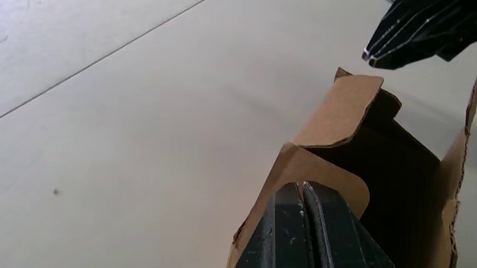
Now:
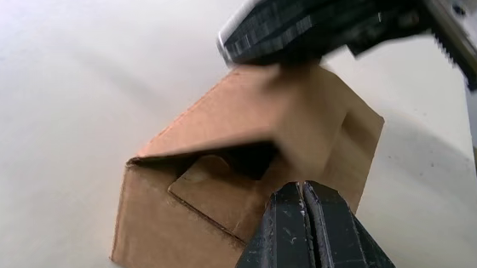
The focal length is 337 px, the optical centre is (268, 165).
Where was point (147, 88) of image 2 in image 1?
[228, 152]
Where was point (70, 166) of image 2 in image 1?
[188, 241]
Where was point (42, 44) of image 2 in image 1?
[138, 129]
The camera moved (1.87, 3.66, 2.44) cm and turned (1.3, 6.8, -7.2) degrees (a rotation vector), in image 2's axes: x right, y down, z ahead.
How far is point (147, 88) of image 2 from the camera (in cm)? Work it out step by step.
Match in image 1: (228, 152)
Lens distortion: small
Corrected for the turn = (228, 152) rotated by (-1.3, -6.8, 7.2) degrees = (188, 152)
Shift in y = 152 − 88 = 64 px
Pixels from centre = 152 − 165 = -13 px
Depth = (focal length × move down − pixels from centre × move ahead) ÷ shift = (337 × 3.66 − (-13) × 2.44) ÷ 64 = (1233.42 − (-31.72)) ÷ 64 = 1265.14 ÷ 64 = 19.8 cm
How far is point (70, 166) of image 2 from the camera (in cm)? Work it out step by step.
Match in image 1: (188, 241)
Lens distortion: small
Corrected for the turn = (188, 241) rotated by (-1.3, -6.8, 7.2) degrees = (134, 238)
Shift in y = 238 − 166 = 72 px
Pixels from centre = 238 − 165 = 73 px
Depth = (focal length × move down − pixels from centre × move ahead) ÷ shift = (337 × 3.66 − 73 × 2.44) ÷ 72 = (1233.42 − 178.12) ÷ 72 = 1055.3 ÷ 72 = 14.7 cm
